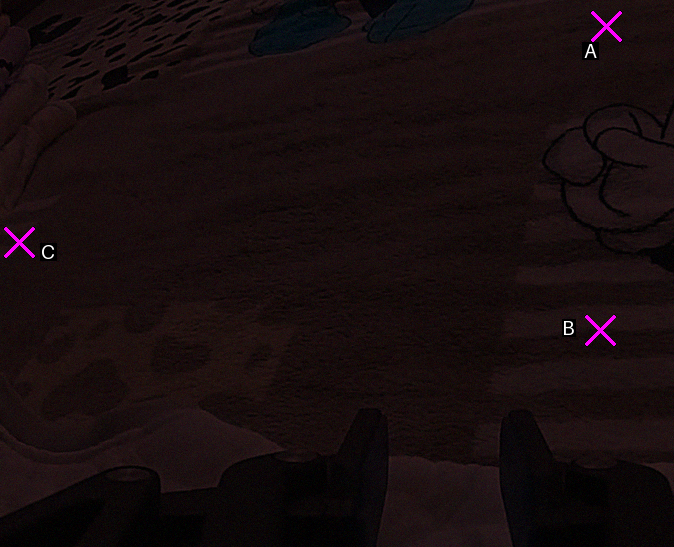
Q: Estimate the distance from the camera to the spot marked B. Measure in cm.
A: The distance between the lens and the spot marked B is 22.2 centimeters.
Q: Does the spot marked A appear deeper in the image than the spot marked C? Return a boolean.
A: False
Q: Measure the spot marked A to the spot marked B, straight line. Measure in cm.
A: The vector from the spot marked A to the spot marked B has a length of 21.4 centimeters.
